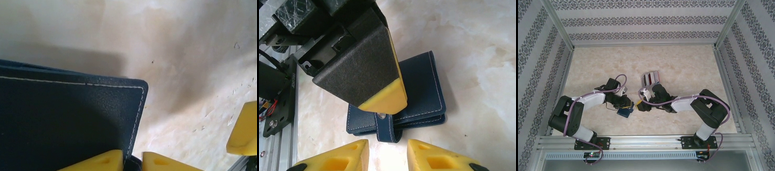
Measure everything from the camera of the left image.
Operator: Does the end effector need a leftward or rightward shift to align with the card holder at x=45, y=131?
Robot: Left.
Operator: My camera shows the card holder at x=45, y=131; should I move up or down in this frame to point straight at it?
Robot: Up.
